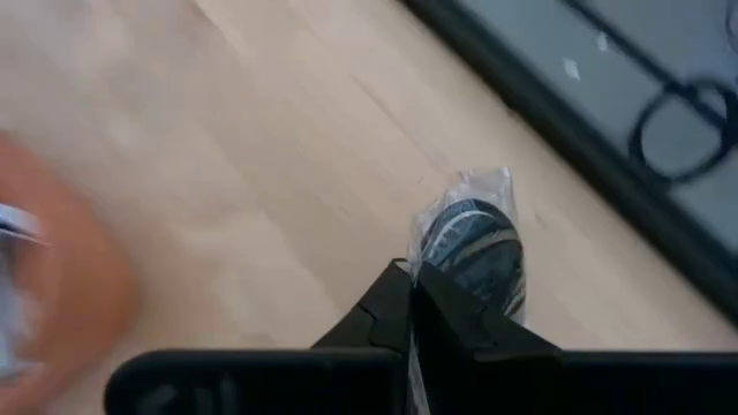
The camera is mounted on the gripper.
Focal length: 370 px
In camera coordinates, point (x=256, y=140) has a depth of 235 millimetres.
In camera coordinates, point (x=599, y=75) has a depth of 261 millimetres.
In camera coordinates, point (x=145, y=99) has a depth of 243 millimetres.
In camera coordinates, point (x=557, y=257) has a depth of 212 millimetres.
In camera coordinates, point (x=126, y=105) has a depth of 241 millimetres.
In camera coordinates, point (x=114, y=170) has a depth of 225 millimetres.
